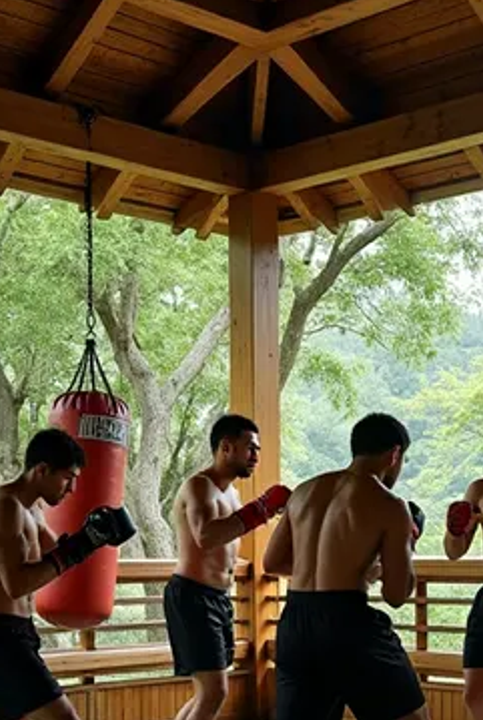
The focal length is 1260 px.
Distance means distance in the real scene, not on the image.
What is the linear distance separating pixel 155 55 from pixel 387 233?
7635 mm

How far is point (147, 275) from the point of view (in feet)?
47.3

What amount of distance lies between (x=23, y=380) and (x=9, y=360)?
0.90ft

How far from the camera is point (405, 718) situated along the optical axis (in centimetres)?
398

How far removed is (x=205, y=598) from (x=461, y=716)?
253 cm

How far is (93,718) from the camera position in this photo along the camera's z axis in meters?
7.44

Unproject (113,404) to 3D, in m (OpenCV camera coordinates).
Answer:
(-0.63, 0.22, 6.25)

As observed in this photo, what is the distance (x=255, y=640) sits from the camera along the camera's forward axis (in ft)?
26.8

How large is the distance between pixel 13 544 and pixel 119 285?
404 inches

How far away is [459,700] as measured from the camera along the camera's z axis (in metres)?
7.29

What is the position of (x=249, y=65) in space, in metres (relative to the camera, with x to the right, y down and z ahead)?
(0.05, -1.72, 7.65)

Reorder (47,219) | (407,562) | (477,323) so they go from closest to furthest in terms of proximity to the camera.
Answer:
(407,562) < (47,219) < (477,323)

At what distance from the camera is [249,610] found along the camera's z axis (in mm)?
8248

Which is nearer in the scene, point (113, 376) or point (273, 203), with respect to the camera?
point (273, 203)

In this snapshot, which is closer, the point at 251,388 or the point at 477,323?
the point at 251,388

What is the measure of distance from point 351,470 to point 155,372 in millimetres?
11015

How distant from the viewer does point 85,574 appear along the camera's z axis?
5936 millimetres

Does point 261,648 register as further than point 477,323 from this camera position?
No

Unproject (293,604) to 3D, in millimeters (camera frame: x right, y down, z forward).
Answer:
(166, 782, 3990)

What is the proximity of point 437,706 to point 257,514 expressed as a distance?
131 inches

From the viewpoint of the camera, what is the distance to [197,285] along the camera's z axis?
15013 millimetres

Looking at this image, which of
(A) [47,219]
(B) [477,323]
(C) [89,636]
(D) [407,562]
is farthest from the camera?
(B) [477,323]

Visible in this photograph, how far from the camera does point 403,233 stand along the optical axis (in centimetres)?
1488
